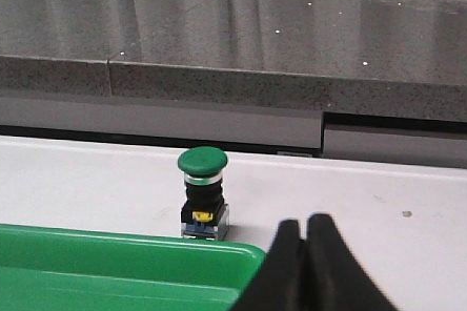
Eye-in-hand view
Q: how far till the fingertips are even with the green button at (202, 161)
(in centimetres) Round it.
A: Around 26 centimetres forward.
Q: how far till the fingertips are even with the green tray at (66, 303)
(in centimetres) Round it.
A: Around 19 centimetres forward.
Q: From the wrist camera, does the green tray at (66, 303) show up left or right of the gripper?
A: Left, judging by the image.
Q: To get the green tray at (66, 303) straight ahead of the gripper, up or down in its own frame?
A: For pointing at the green tray at (66, 303), the required vertical shift in gripper coordinates is down.
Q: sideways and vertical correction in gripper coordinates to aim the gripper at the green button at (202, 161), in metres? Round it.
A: Move 0.08 metres to the left and 0.10 metres down.
